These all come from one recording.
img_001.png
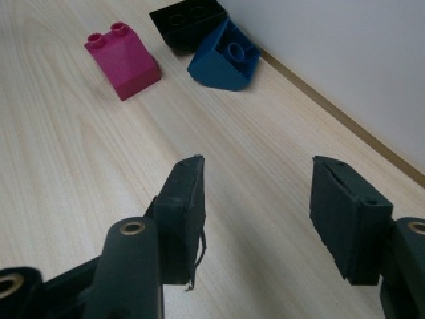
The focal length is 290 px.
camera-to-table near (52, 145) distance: 179 millimetres
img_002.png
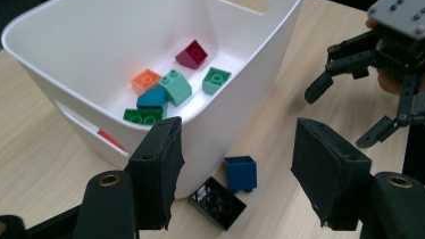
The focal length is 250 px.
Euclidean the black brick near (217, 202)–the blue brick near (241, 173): 40 millimetres
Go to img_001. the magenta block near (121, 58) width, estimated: 30 millimetres
